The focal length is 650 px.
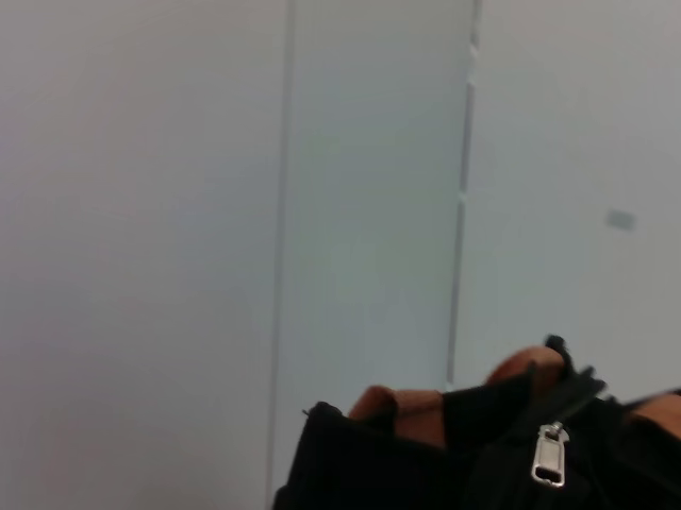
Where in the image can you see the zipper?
(549, 455)

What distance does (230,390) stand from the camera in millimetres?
535

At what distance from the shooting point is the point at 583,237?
0.796 metres

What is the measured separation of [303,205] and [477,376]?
0.417 meters

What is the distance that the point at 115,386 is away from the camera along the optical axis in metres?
0.437

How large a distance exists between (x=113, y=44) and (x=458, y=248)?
575 millimetres

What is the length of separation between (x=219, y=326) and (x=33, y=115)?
21.5cm

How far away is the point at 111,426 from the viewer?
438 mm

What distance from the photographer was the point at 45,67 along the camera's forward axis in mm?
374

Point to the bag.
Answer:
(427, 469)

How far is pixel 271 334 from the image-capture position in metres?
0.574

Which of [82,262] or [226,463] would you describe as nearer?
[82,262]

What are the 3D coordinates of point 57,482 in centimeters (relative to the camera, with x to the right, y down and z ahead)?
(-17.1, 14.0, 40.6)

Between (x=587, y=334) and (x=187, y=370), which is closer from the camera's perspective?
(x=187, y=370)

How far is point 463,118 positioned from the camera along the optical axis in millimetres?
866

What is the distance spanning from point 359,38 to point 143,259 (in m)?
0.334

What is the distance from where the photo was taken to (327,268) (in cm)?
63.8

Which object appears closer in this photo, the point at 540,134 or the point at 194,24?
the point at 194,24

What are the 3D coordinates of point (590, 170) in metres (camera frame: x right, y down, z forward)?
(0.308, -0.105, 0.786)
